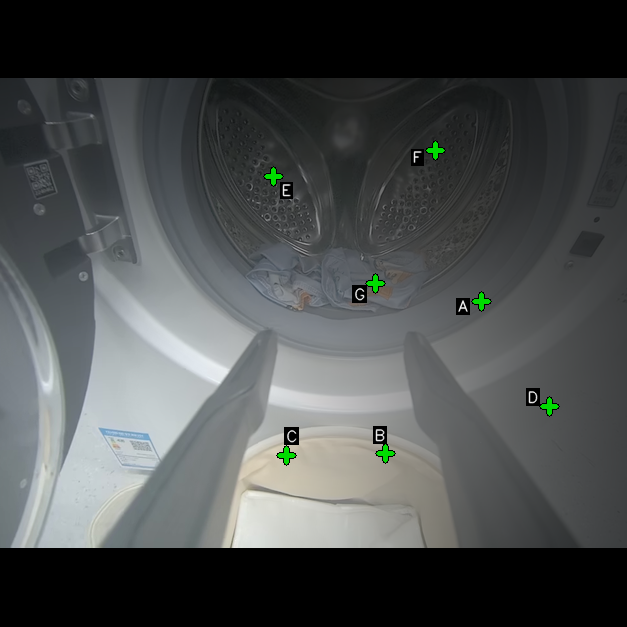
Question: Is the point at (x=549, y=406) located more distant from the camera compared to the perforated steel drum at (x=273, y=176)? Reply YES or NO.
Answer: NO

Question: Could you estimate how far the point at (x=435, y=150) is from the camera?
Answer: The camera is separated from the point at (x=435, y=150) by 21.2in.

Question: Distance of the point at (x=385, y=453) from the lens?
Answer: The distance between the lens and the point at (x=385, y=453) is 16.6in.

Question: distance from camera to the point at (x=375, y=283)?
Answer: In this image, the depth of the point at (x=375, y=283) is roughly 15.9in.

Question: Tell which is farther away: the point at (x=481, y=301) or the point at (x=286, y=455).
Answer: Comparing how far the point at (x=481, y=301) and the point at (x=286, y=455) are from the camera, the farther is the point at (x=286, y=455).

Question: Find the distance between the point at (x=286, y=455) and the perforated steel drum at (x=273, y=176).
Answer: Measured point to point, the point at (x=286, y=455) and the perforated steel drum at (x=273, y=176) are 17.8in apart.

